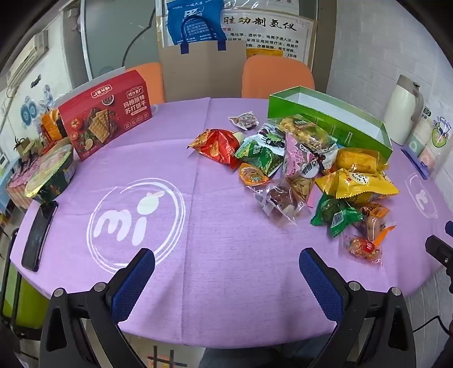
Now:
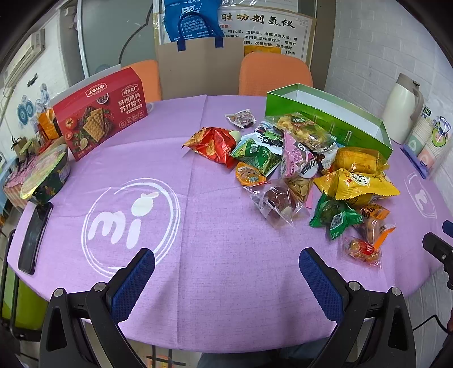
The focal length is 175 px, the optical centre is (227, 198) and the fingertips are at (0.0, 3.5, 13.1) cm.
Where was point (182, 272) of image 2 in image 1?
[187, 268]
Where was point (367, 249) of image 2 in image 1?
[368, 247]
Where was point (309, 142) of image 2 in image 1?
[310, 143]
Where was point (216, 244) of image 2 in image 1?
[220, 240]
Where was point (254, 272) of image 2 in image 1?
[258, 268]
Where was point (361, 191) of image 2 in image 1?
[360, 190]
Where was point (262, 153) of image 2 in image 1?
[264, 154]
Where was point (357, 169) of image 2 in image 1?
[358, 169]
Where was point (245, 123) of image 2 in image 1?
[248, 125]
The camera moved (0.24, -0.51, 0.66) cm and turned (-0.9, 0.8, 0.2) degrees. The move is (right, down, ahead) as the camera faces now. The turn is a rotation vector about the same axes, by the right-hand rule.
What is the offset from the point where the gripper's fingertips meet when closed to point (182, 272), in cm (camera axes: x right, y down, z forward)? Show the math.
In image 1: (187, 268)
Lens distortion: small
Without the rotation = (187, 268) rotated by (0.9, -0.8, -0.2) degrees = (185, 265)
Shift in y = 265 - 272 = -7 px, too small to triangulate
Estimated depth ≈ 15.8 cm
Right of the camera ≈ -4.4 cm
Down from the camera ≈ 7.3 cm
Offset = (right, down, depth) - fingertips = (-4.4, 7.3, 15.8) - (0.0, 3.5, 13.1) = (-4.4, 3.8, 2.7) cm
Between the fingers? no
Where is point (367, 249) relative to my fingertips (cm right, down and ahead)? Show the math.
In image 1: (368, 247)
Lens distortion: too large to triangulate
Estimated depth ≈ 14.3 cm
Right of the camera ≈ 15.8 cm
Down from the camera ≈ 5.7 cm
Offset = (right, down, depth) - fingertips = (15.8, 5.7, 14.3) - (0.0, 3.5, 13.1) = (15.8, 2.2, 1.2) cm
Between the fingers? no
